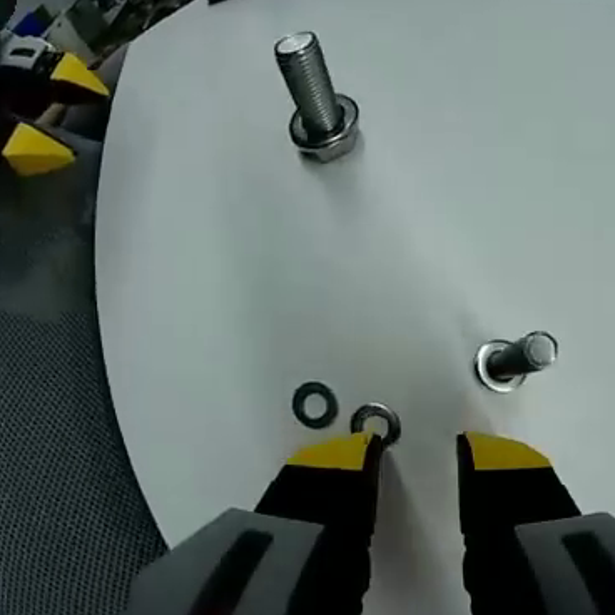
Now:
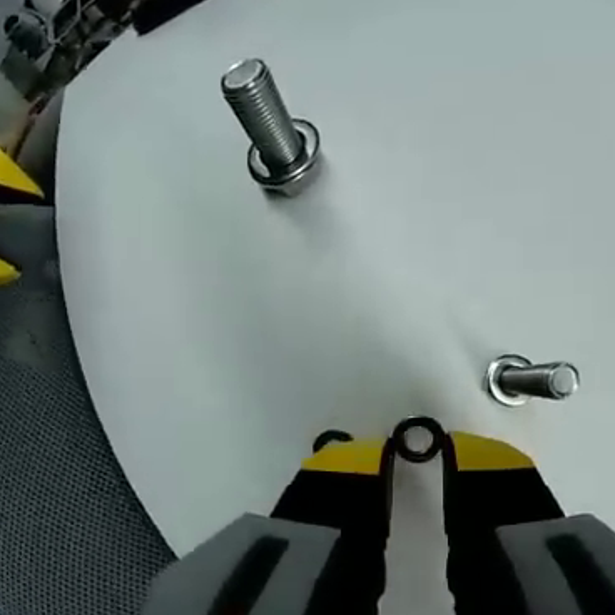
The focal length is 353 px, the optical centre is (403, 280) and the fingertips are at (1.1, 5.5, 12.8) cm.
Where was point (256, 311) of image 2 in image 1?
[274, 270]
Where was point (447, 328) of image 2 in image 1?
[449, 308]
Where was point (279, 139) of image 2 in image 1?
[320, 107]
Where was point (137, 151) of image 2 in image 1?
[190, 107]
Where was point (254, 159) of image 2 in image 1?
[296, 123]
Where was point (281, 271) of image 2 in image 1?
[305, 229]
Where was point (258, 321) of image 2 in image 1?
[274, 280]
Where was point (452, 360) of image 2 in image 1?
[448, 341]
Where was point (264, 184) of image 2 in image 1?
[302, 147]
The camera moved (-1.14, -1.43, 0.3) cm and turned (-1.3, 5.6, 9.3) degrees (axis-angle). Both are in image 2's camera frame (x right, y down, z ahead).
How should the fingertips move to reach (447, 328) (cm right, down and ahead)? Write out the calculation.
Same point in image 1: (449, 308)
Lens distortion: small
With the camera's turn undone = (449, 308) rotated by (1.3, -5.6, -9.3) degrees = (418, 295)
Disparity in y = 295 - 328 = -33 px
Pixels from centre = 295 - 280 = 15 px
Depth = (focal length × move down - pixels from centre × move ahead) / disparity = (353 × (-1.43) - 15 × 0.3) / (-33) = (-504.79 - 4.5) / (-33) = -509.29 / (-33) = 15.4 cm
Right of the camera = (x - centre x) × depth / focal length = (447 - 403) × 15.4 / 353 = 1.9 cm
Down from the camera = (y - centre y) × depth / focal length = (328 - 280) × 15.4 / 353 = 2.1 cm
Offset = (right, down, depth) - fingertips = (1.9, 2.1, 15.4) - (1.1, 5.5, 12.8) = (0.8, -3.4, 2.6) cm
Would closing now pinch that exact spot? no
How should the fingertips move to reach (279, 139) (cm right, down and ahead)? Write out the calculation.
Same point in image 1: (320, 107)
Lens distortion: too large to triangulate
Depth by eye ≈ 13.6 cm
Right of the camera ≈ -5.3 cm
Down from the camera ≈ -6.1 cm
Offset = (right, down, depth) - fingertips = (-5.3, -6.1, 13.6) - (1.1, 5.5, 12.8) = (-6.4, -11.6, 0.8) cm
Would closing now pinch that exact spot? no
